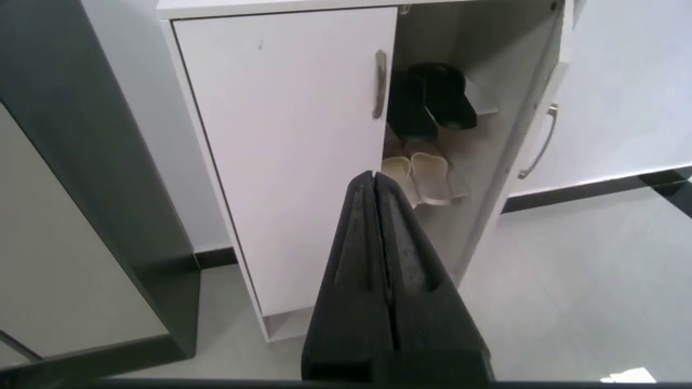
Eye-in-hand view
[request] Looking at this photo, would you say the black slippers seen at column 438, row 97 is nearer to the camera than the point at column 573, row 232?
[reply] Yes.
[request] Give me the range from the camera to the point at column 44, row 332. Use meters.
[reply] Roughly 0.721 m from the viewpoint.
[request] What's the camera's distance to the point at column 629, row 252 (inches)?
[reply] It's 48.2 in away.
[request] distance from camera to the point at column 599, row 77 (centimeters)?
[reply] It's 100.2 cm away.
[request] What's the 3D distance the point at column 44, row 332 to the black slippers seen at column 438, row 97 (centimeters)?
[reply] Somewhere around 92.2 cm.
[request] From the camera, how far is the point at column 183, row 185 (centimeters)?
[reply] Maybe 91.5 cm.
